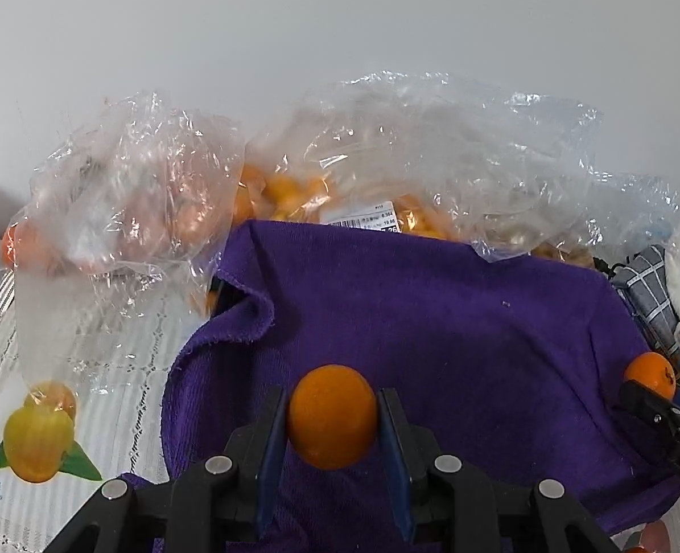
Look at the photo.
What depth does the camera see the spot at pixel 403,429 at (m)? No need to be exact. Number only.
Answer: 0.09
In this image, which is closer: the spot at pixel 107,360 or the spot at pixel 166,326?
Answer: spot at pixel 107,360
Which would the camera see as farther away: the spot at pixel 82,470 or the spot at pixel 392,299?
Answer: spot at pixel 392,299
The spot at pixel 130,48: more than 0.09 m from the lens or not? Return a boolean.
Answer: true
